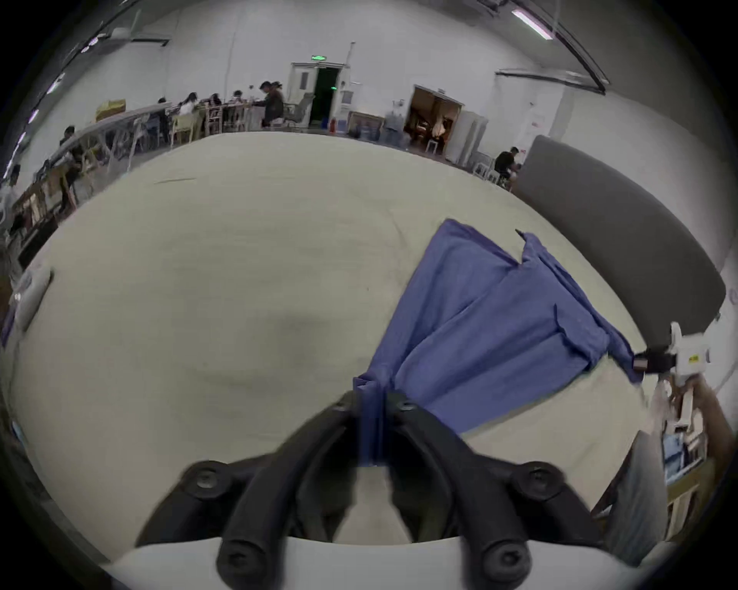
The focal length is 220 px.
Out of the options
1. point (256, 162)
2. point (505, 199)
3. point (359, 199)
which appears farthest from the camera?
point (505, 199)

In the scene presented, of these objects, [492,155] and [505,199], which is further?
[492,155]

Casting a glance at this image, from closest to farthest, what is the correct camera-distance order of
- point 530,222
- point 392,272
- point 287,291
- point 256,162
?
point 287,291 < point 392,272 < point 256,162 < point 530,222

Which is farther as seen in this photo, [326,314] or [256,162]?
[256,162]

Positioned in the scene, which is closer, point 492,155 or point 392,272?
point 392,272

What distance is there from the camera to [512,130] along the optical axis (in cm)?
509.5

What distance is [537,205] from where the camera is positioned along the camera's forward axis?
3.353 feet

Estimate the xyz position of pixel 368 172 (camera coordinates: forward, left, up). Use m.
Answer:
(0.532, 0.004, 0.333)

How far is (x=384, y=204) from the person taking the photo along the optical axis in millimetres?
382

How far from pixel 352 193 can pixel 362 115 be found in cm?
636.3

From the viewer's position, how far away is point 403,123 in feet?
16.366

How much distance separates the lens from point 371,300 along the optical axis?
0.666 ft

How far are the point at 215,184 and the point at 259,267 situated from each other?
0.950 feet

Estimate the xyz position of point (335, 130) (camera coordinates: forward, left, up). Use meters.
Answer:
(5.022, 0.956, 4.708)

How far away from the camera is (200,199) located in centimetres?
27.1

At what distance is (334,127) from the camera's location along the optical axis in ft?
16.397

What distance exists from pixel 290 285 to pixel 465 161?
7.109 m

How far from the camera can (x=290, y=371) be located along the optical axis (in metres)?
0.139

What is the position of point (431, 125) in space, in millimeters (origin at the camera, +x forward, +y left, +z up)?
(5642, -2039, 5628)

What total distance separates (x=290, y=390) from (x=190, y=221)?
27.4 cm

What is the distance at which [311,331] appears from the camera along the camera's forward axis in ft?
0.543

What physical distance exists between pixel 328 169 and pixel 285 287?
0.422 metres

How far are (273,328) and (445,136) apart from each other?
8286 millimetres
